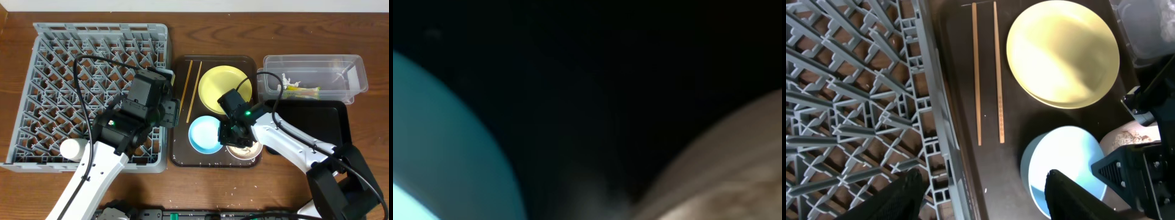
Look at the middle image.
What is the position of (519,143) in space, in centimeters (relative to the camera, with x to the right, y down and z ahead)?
(-1.6, 0.8, 10.8)

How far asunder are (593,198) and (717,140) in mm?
31

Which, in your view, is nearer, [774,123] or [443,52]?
[774,123]

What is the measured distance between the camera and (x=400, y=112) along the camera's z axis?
0.296 ft

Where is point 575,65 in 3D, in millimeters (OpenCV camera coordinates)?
(-2, -9, 100)

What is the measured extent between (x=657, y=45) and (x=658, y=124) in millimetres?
17

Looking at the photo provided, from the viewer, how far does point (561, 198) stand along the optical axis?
107 mm

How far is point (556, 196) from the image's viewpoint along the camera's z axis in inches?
4.23

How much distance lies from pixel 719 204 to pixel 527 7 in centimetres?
5.7

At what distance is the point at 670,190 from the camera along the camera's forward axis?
93 millimetres

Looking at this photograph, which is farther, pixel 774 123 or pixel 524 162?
pixel 524 162

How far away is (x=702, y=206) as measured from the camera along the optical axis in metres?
0.093

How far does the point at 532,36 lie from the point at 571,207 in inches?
1.55

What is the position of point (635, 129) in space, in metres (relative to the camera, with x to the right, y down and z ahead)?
(0.011, 0.004, 0.101)

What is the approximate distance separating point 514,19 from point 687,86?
3.9 centimetres

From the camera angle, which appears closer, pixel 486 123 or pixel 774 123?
pixel 774 123

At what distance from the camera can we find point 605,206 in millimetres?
104

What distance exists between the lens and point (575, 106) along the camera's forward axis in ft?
0.339

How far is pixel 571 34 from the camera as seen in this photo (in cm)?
9.8

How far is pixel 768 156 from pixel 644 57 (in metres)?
0.031

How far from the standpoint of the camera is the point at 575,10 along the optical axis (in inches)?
3.80
